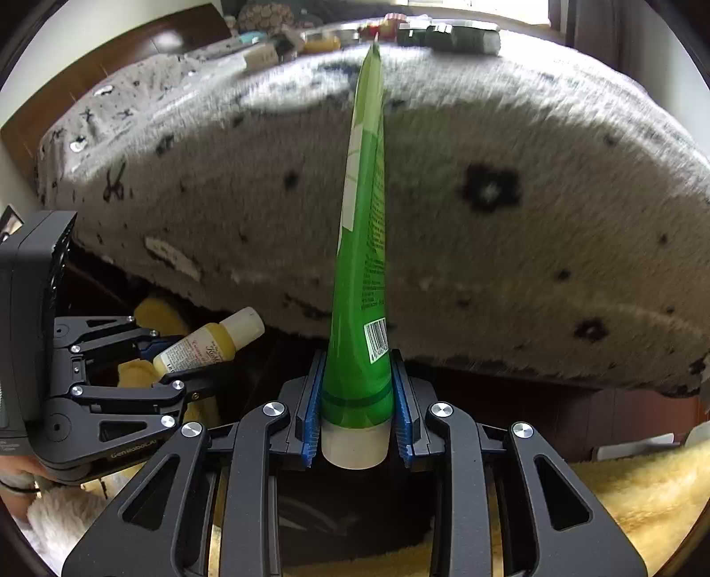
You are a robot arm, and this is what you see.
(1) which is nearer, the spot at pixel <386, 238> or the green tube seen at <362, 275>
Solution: The green tube seen at <362, 275>.
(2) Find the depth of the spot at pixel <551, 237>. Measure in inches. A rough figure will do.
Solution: 4 inches.
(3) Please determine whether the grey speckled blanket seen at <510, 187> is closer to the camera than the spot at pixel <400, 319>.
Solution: Yes.
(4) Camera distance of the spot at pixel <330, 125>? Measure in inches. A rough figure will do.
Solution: 5 inches.
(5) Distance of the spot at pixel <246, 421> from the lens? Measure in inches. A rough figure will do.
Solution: 3 inches.
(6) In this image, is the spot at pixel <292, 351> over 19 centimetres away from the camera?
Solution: Yes.
